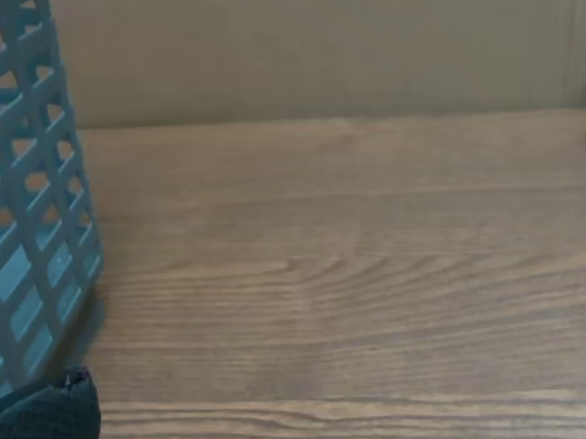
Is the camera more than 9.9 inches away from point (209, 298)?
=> yes
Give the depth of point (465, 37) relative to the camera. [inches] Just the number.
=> 22.0
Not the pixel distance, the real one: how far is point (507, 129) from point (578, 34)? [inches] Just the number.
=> 4.8
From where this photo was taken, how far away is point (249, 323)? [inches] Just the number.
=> 14.4
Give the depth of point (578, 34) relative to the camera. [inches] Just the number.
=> 21.0
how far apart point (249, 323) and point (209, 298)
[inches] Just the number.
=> 1.6
